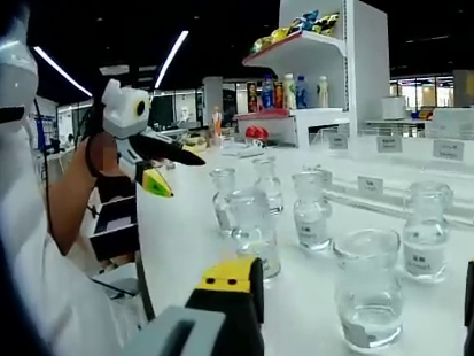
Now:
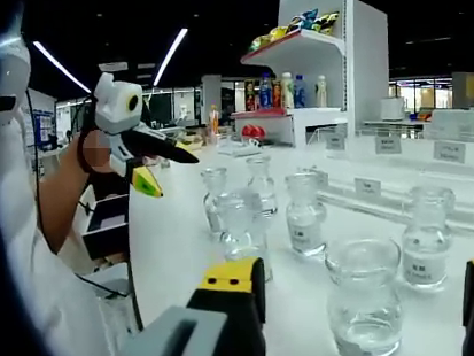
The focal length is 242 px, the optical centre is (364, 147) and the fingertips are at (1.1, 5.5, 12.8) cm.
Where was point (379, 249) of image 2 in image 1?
[381, 238]
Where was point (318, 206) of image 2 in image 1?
[323, 203]
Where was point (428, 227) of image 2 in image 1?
[427, 221]
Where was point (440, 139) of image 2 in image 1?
[440, 138]
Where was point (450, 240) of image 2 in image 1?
[448, 233]
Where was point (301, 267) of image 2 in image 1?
[308, 261]
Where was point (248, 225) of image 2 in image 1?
[258, 221]
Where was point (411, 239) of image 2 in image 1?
[411, 232]
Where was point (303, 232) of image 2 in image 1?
[310, 227]
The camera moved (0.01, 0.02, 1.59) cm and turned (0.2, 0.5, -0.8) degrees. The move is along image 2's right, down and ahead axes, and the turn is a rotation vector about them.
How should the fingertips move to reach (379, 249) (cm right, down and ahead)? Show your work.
Same point in image 1: (381, 238)
Lens distortion: too large to triangulate
Depth by eye ≈ 11.6 cm
Right of the camera ≈ 0.8 cm
Down from the camera ≈ 5.2 cm
From the fingertips = (right, down, depth) − fingertips = (0.8, 5.2, 11.6) − (1.1, 5.5, 12.8) = (-0.3, -0.3, -1.2) cm
Would the fingertips close on that exact spot? yes
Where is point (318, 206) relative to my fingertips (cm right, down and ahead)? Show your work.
Same point in image 1: (323, 203)
Lens distortion: small
Corrected for the turn = (323, 203) rotated by (-0.2, -0.5, 0.8) degrees = (320, 203)
Disparity in y = 203 − 206 = -3 px, too small to triangulate
Depth by eye ≈ 26.0 cm
Right of the camera ≈ -5.1 cm
Down from the camera ≈ 6.5 cm
From the fingertips = (right, down, depth) − fingertips = (-5.1, 6.5, 26.0) − (1.1, 5.5, 12.8) = (-6.2, 1.0, 13.2) cm
Would the fingertips close on that exact spot? no
